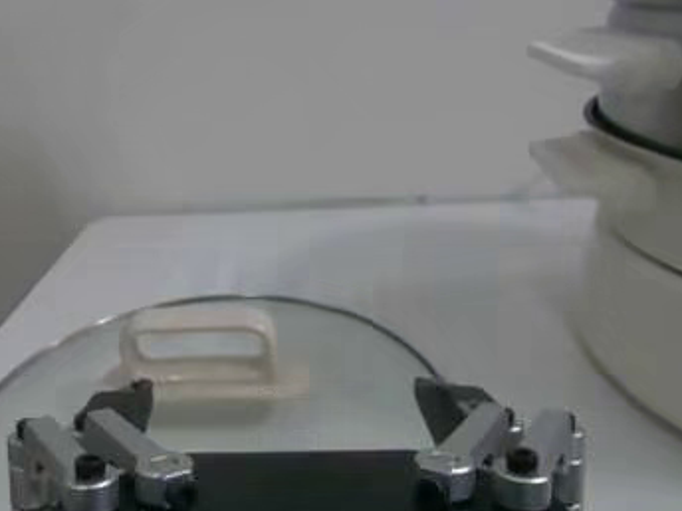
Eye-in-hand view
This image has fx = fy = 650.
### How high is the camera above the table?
The camera is at 9.5 inches.

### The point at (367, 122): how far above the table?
It's 3.4 inches up.

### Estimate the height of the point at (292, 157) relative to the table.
Its height is 2.1 inches.

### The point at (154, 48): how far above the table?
It's 6.7 inches up.

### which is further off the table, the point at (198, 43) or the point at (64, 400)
The point at (198, 43) is higher.

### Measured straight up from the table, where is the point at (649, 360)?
Its height is 1.5 inches.

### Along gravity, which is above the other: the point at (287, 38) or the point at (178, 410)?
It's the point at (287, 38).

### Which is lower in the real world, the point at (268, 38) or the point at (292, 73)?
The point at (292, 73) is lower.

